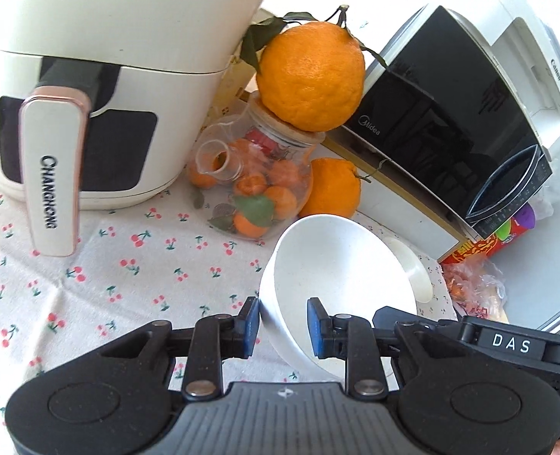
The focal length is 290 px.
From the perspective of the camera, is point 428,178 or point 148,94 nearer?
point 148,94

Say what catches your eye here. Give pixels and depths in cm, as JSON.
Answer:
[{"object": "cream air fryer", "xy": [133, 54], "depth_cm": 12.7}]

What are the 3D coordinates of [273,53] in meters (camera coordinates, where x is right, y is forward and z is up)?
(-0.006, 0.191, 0.135)

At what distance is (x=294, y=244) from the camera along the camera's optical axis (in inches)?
6.91

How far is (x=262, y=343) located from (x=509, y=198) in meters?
0.503

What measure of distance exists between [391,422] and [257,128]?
0.234m

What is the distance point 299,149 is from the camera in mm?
253

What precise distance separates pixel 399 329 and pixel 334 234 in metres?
0.108

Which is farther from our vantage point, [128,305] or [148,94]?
[128,305]

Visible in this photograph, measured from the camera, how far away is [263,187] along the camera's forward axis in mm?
273

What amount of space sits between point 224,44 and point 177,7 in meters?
0.056

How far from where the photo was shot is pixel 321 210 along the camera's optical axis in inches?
13.56

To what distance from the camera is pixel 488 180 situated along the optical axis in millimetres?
438

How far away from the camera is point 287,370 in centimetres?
21.8

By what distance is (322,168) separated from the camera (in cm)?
34.5

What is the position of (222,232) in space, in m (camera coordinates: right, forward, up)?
(-0.057, 0.281, -0.005)

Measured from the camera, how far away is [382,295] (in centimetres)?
18.9

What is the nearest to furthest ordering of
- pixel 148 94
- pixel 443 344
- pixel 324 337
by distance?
pixel 443 344 < pixel 324 337 < pixel 148 94
